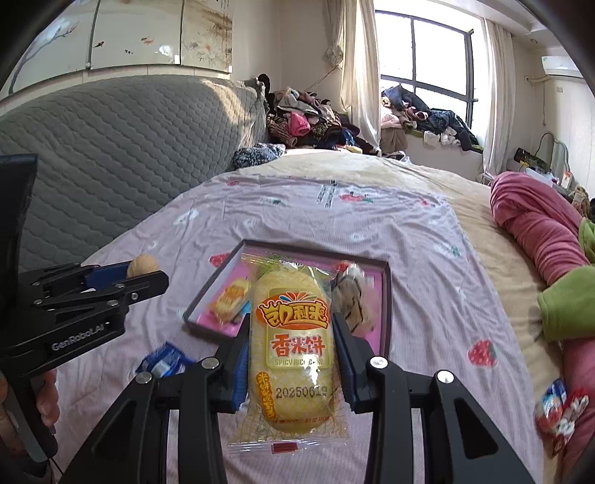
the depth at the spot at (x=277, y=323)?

9.8cm.

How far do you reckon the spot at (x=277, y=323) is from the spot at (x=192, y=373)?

4.3cm.

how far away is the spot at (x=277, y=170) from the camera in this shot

104.4cm.

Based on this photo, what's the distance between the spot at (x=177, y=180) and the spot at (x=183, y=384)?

97.2cm.

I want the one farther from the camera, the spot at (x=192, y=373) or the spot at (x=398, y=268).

The spot at (x=398, y=268).

